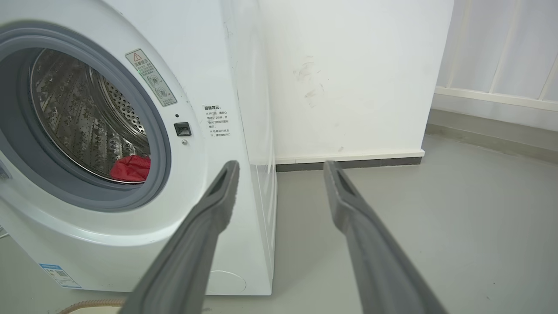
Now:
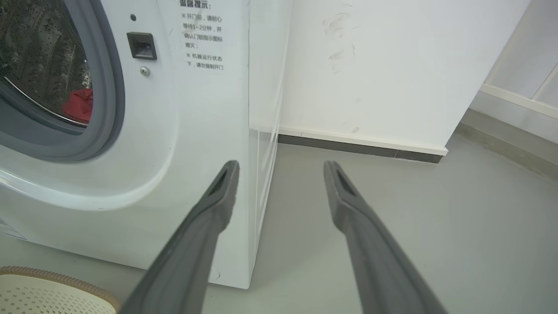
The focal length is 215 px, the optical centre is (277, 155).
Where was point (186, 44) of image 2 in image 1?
[209, 126]
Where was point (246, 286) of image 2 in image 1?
[268, 293]
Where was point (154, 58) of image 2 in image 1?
[190, 134]
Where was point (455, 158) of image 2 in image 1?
[436, 156]
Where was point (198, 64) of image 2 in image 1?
[216, 135]
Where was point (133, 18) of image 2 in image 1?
[177, 116]
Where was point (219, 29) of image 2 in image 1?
[225, 116]
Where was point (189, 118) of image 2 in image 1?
[214, 165]
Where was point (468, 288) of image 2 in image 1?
[460, 265]
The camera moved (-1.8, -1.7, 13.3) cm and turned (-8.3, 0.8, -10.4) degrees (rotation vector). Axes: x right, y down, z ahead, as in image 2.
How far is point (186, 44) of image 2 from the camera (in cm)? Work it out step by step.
Same point in image 1: (209, 126)
Lens distortion: small
With the camera's turn undone = (209, 126) rotated by (8.3, -0.8, 10.4) degrees = (213, 81)
Disparity in y = 81 - 44 = 37 px
Pixels from centre = 81 - 155 = -74 px
Depth = (focal length · move down - pixels from centre · move ahead) / disparity = (215 · (-1.7) - (-74) · 13.3) / 37 = (-365.5 - (-984.2)) / 37 = 618.7 / 37 = 16.7 cm
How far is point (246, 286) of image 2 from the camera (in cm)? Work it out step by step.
Same point in image 1: (268, 293)
Lens distortion: small
With the camera's turn undone = (268, 293) rotated by (8.3, -0.8, 10.4) degrees = (246, 249)
Disparity in y = 249 - 286 = -37 px
Pixels from centre = 249 - 155 = 94 px
Depth = (focal length · move down - pixels from centre · move ahead) / disparity = (215 · (-1.7) - 94 · 13.3) / (-37) = (-365.5 - 1250.2) / (-37) = -1615.7 / (-37) = 43.7 cm
